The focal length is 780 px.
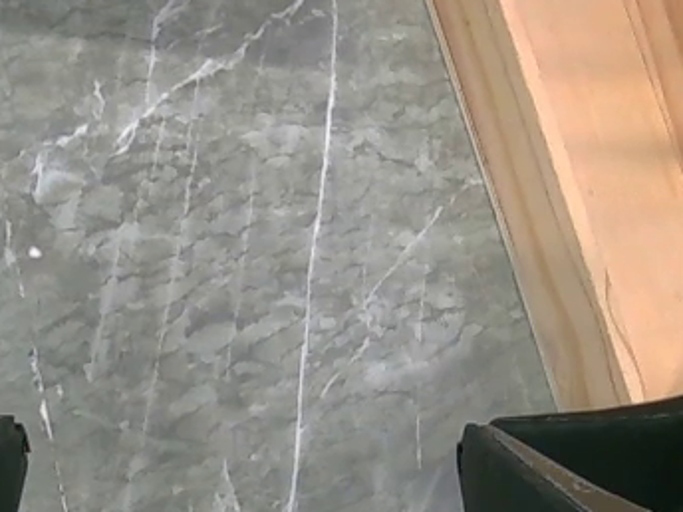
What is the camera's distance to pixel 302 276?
406mm

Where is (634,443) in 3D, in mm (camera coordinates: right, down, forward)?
(109, 70, 293)

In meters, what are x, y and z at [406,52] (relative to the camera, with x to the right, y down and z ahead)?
(0.039, -0.124, 0.503)

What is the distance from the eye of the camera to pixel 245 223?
1.296 feet

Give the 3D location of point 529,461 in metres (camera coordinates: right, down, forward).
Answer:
(0.028, 0.031, 0.118)

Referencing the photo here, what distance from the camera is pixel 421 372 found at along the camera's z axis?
17.02 inches

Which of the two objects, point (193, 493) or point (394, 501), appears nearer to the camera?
point (193, 493)

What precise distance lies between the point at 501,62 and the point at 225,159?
0.624ft

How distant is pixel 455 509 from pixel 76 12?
31.9 centimetres

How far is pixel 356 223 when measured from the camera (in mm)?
437

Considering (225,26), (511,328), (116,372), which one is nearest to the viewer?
(116,372)

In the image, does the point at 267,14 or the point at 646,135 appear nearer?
the point at 267,14

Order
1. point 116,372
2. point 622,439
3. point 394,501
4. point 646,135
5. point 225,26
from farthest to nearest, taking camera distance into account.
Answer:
point 646,135 > point 225,26 > point 394,501 > point 116,372 > point 622,439

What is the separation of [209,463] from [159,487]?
27mm

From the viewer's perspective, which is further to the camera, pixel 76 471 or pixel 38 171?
pixel 38 171

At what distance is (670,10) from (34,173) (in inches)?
19.89

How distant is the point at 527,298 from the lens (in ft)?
1.628

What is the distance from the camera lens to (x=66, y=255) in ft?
1.102

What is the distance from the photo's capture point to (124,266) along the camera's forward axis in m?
0.350

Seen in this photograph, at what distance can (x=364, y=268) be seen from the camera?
1.414ft

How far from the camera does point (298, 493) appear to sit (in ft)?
1.196

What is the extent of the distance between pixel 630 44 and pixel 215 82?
1.247 feet

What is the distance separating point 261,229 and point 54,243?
10.7cm
